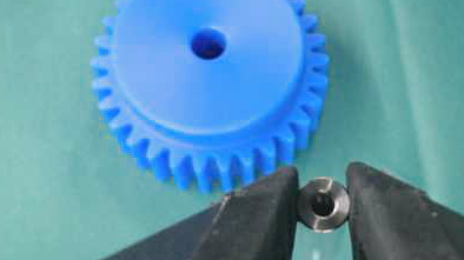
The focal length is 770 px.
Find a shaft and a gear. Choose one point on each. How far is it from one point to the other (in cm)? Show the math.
Shaft: pixel (325, 205), depth ≈ 16.0 cm
Gear: pixel (210, 68), depth ≈ 28.0 cm
Offset across the image ≈ 5.8 cm
Depth offset = 28.0 - 16.0 = 12.0 cm
Distance = √(offset across the image² + depth offset²) = √(5.8² + 12.0²) = 13.3 cm
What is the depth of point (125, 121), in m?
0.285
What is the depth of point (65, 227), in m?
0.298
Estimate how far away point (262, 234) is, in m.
0.109
